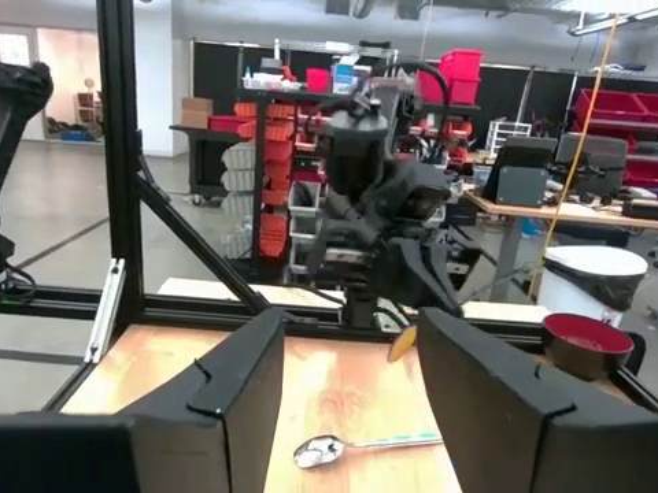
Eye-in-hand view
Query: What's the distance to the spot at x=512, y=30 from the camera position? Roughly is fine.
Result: about 4.6 m
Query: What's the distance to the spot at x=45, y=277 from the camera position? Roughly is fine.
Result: about 2.6 m
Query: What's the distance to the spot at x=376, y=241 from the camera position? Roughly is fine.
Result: about 0.4 m
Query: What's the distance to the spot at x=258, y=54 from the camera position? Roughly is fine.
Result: about 4.2 m
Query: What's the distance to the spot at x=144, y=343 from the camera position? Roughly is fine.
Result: about 0.6 m
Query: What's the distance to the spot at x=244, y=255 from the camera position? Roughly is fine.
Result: about 2.8 m
